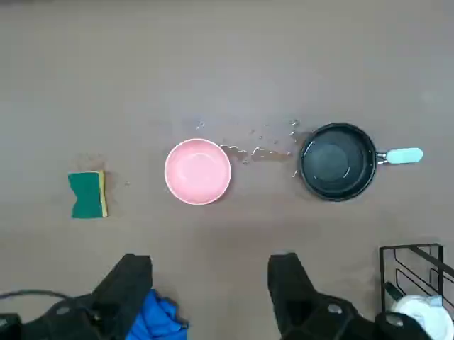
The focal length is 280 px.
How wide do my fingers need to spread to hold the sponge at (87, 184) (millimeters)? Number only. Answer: 64
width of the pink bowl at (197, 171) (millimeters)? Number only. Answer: 135
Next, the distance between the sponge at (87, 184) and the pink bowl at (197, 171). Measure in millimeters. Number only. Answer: 243
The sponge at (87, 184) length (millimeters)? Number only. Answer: 101
